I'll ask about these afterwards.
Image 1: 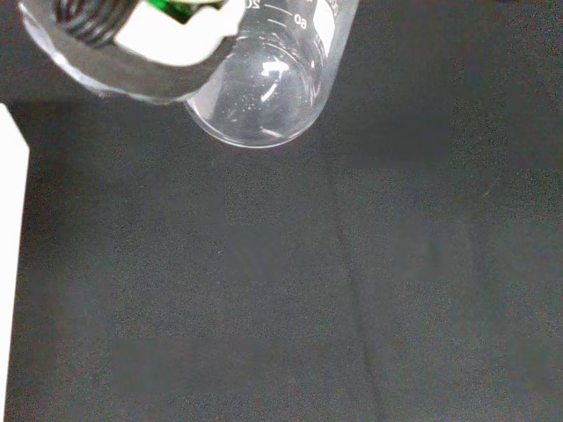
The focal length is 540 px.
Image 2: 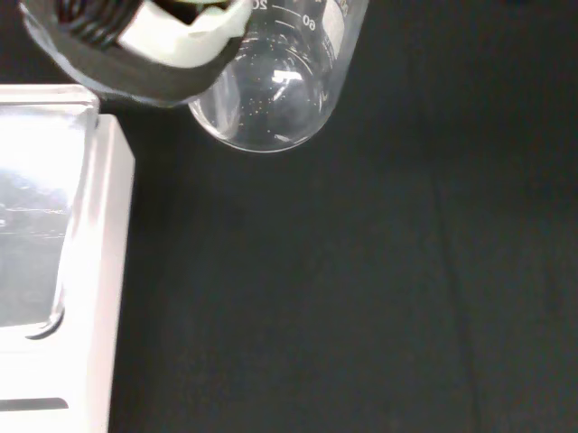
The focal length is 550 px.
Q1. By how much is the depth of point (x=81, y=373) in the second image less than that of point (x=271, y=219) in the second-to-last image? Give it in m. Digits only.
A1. 0.116

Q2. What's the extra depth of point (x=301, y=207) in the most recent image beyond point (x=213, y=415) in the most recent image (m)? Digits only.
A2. 0.065

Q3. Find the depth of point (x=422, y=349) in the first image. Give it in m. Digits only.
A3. 0.364

